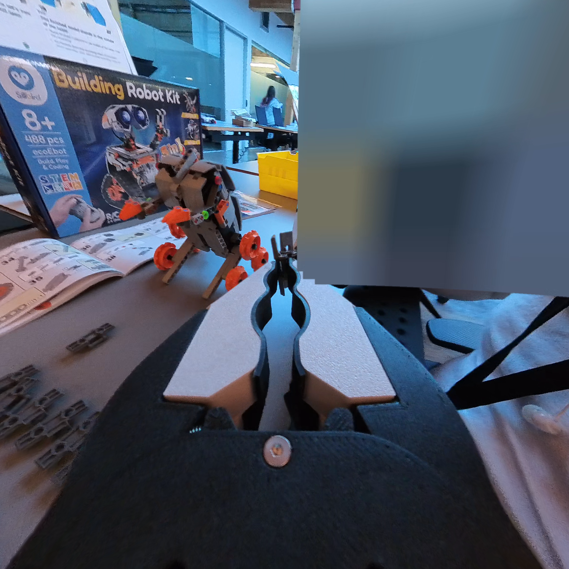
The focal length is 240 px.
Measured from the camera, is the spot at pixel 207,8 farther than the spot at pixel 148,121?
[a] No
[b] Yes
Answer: b
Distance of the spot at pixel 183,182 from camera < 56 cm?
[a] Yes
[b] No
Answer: a
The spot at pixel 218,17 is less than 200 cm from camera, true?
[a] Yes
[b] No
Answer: b
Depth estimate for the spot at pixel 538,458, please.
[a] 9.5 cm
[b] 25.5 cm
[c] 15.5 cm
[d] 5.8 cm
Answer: c
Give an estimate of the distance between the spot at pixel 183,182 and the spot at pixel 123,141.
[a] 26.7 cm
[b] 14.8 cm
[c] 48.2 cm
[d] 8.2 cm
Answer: a
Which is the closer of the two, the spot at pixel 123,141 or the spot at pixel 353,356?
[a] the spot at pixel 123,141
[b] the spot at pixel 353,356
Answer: b
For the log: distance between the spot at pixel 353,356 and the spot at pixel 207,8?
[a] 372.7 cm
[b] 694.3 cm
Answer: b
